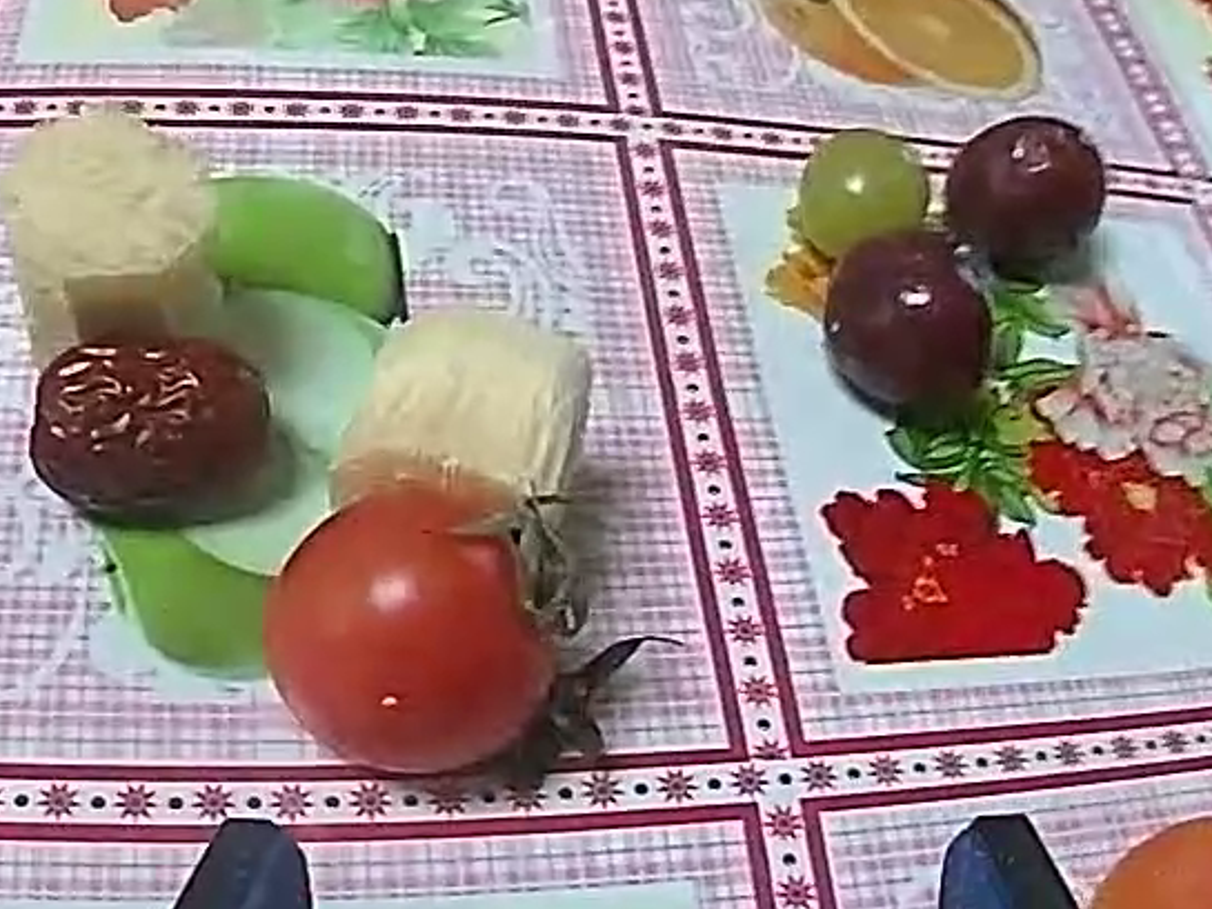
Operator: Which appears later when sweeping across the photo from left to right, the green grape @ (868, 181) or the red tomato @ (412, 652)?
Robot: The green grape.
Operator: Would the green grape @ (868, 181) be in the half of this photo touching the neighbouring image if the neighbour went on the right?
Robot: Yes.
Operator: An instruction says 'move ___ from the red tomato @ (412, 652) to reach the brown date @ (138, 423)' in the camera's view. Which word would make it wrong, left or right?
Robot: Right.
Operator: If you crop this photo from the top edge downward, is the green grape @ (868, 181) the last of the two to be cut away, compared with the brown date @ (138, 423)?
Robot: No.
